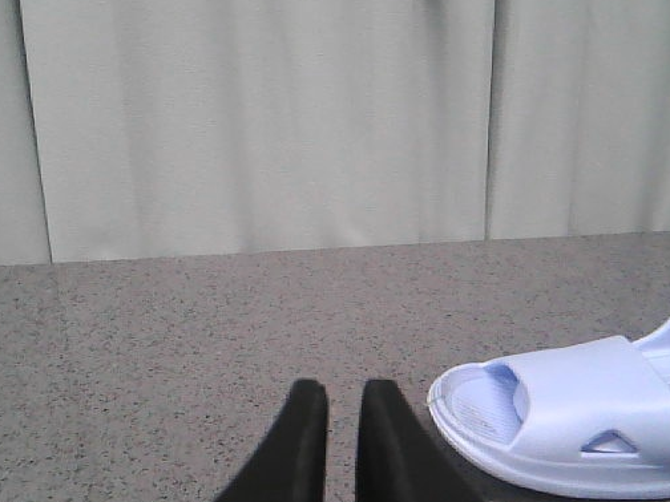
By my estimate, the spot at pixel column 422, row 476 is 83 millimetres from the camera.
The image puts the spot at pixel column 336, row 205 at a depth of 654 millimetres.
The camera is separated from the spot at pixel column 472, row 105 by 626 millimetres.
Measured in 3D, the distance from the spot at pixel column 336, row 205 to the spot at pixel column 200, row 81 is 175 millimetres.
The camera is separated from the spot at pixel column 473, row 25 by 601 millimetres.
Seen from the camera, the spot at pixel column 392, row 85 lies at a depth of 614 millimetres.
